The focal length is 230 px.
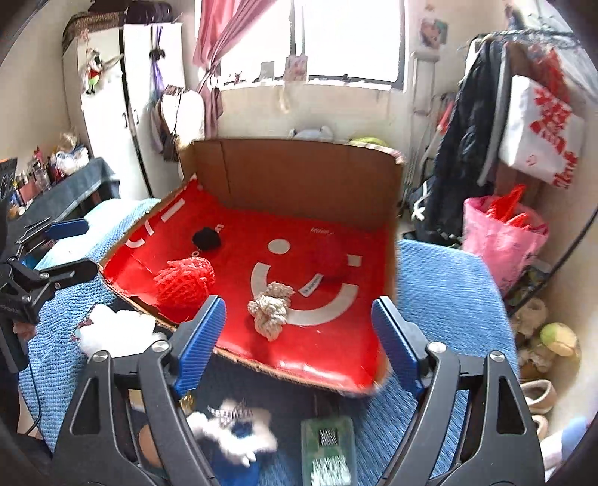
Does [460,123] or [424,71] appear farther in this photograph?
[424,71]

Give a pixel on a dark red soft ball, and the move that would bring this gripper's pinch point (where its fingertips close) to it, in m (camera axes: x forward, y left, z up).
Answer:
[329,256], offset (0.167, -0.040, 0.014)

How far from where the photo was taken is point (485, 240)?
53.4 cm

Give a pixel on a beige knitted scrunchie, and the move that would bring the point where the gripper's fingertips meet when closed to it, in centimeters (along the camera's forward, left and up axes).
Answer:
[271, 308], offset (8.5, 2.6, -3.0)

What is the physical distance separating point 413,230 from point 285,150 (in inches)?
50.59

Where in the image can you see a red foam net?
[185, 282]

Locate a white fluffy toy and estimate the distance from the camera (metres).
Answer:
(116, 329), 0.143 metres

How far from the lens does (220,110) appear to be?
1731 millimetres

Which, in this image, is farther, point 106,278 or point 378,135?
point 378,135

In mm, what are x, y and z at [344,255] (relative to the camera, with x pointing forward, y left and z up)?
(295, -61, -21)

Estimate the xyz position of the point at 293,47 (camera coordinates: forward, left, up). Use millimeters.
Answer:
(1334, 30, 1476)

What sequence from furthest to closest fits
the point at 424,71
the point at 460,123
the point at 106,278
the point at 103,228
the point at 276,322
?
the point at 424,71 → the point at 460,123 → the point at 103,228 → the point at 106,278 → the point at 276,322

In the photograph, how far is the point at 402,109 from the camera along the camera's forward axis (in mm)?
1292

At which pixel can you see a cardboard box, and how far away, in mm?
[299, 175], 345 mm

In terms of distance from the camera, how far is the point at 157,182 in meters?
1.680

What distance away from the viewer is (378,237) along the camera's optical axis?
340 mm

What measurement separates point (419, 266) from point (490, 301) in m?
0.132

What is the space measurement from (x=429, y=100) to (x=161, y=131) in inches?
76.82

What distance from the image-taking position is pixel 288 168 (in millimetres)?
342

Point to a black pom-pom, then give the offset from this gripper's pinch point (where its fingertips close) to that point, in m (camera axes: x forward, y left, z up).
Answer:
(206, 239), offset (0.198, 0.136, 0.036)

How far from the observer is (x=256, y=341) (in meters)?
0.227

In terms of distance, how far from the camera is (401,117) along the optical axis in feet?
4.364

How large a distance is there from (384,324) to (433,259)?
0.931ft
